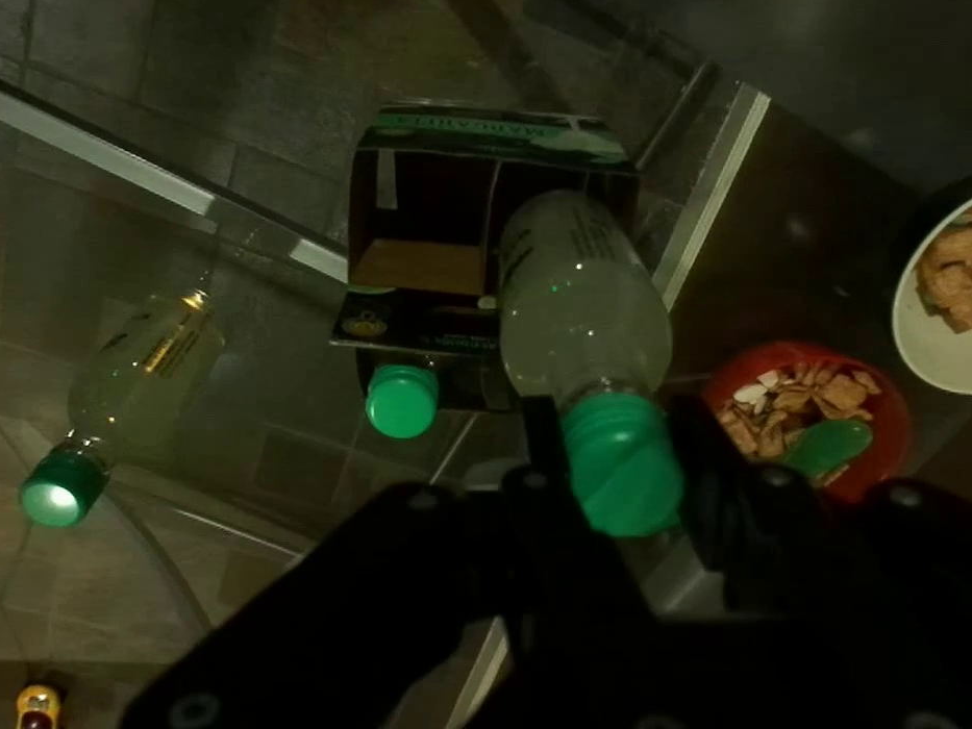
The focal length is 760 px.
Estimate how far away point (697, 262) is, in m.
0.448
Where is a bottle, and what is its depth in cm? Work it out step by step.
Position in the image: (586, 331)
Endpoints: (506, 370), (669, 357)
Size in the image = √((669 - 506)² + (370 - 357)²) = 164 px
True size ≈ 4.3 cm
Depth = focal length × true size / size in the image = 760 × 4.3 / 164 = 19.9 cm
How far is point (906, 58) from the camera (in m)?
0.396
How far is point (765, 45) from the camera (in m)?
0.394
